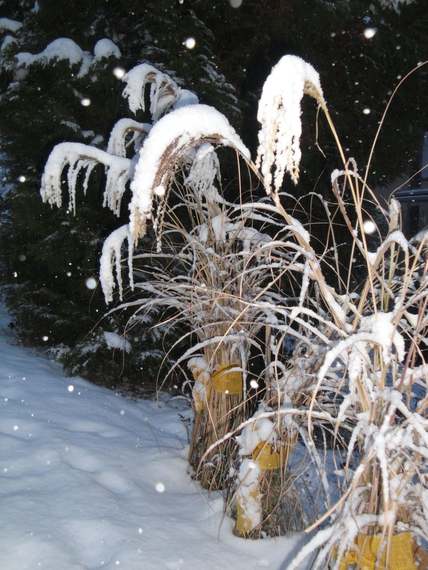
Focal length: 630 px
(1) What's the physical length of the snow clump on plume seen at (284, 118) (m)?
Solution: around 0.2 m
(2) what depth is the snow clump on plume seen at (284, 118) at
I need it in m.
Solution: around 1.0 m
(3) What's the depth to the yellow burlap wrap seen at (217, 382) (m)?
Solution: around 1.6 m
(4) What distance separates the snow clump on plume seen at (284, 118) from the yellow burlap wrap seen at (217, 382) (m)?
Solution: around 0.8 m
